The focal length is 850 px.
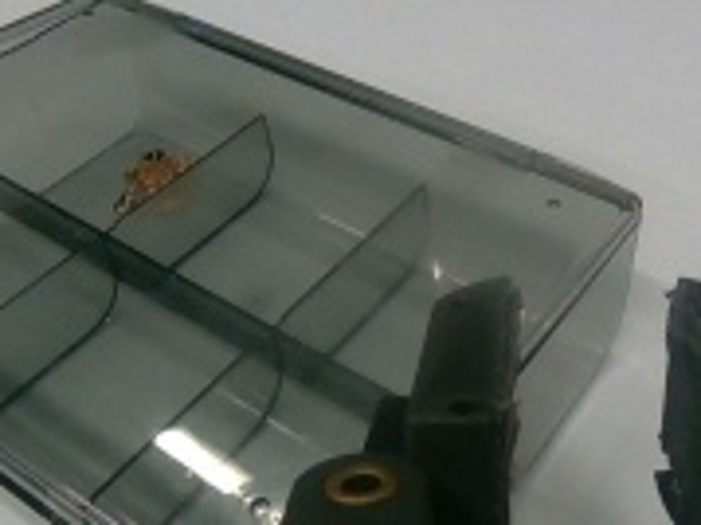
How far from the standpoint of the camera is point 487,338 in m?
0.090

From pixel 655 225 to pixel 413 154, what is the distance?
0.259ft

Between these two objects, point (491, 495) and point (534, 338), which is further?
point (534, 338)

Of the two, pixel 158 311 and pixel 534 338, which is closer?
pixel 534 338

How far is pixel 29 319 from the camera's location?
0.225m

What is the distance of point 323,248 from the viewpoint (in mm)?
254

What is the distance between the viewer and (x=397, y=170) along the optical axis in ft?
0.770

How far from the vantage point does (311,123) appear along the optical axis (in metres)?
0.248

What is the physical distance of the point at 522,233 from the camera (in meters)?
0.214

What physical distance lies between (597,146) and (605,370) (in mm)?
93

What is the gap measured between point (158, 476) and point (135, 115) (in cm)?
14.1

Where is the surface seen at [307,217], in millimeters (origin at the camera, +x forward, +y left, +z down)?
(264, 12, -13)

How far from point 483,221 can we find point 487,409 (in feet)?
0.493

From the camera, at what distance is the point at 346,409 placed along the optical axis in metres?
0.205

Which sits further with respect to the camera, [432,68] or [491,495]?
[432,68]

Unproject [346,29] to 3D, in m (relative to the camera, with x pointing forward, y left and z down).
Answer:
(0.342, 0.000, -0.090)

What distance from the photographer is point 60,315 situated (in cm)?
23.3

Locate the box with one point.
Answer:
[166, 260]
